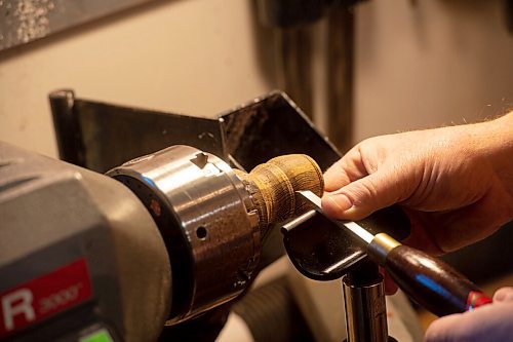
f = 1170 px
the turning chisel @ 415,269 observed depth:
92.6 cm
